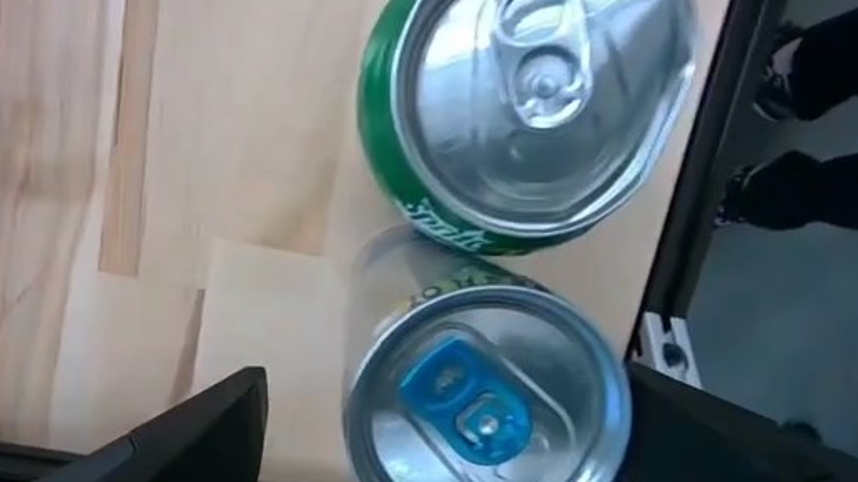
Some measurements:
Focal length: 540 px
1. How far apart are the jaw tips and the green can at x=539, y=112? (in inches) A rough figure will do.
That's about 2in.
